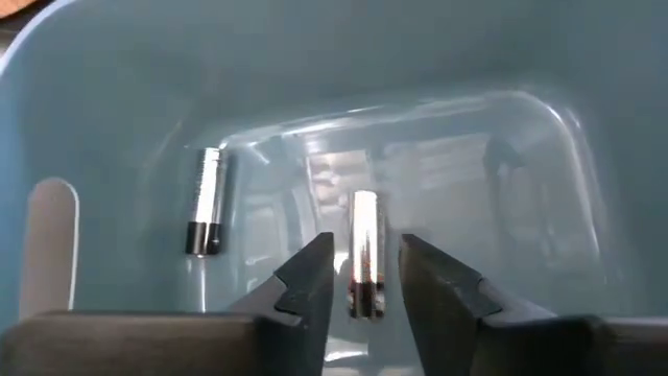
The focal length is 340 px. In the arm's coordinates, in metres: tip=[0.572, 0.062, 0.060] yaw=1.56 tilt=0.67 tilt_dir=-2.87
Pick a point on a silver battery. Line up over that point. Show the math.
Silver battery: at (363, 251)
Where the gripper would land: (370, 252)
Gap right in the picture ≈ -0.002 m
Gap up in the picture ≈ 0.000 m
Picture right, in the arm's axes = (cos(yaw), sin(yaw)) = (cos(1.56), sin(1.56)) = (0.011, 1.000)
Picture up, in the arm's axes = (-sin(yaw), cos(yaw)) = (-1.000, 0.011)
Move = gap right · picture right + gap up · picture up = -0.002 · (0.011, 1.000) + 0.000 · (-1.000, 0.011) = (0.000, -0.002) m
Goal = tip + move = (0.572, 0.062) + (0.000, -0.002) = (0.572, 0.060) m
Distance to move = √(0.000² + (-0.002)²) = 0.002 m
Lined up already (within 0.02 m)? 0.002 < 0.02, so yes
